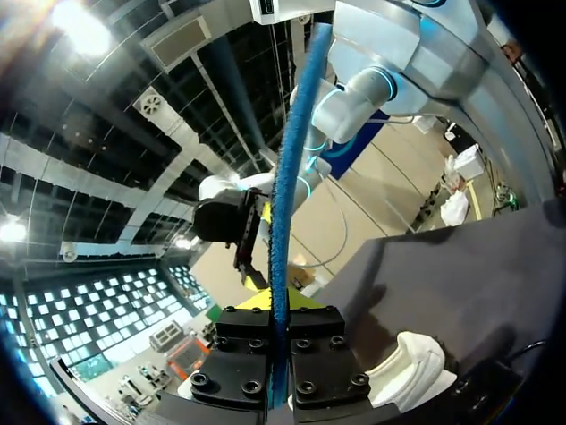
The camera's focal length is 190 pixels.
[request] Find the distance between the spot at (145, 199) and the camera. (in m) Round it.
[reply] The spot at (145, 199) sits about 5.76 m away.
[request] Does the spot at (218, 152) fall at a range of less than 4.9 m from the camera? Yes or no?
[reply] no
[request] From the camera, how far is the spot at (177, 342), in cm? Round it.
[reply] About 214 cm from the camera.
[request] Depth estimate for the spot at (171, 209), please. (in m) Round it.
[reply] Estimated at 7.24 m.
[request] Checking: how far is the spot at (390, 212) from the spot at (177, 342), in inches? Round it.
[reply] I get 145 in.
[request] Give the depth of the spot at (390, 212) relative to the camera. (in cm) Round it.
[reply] I'd say 212 cm.
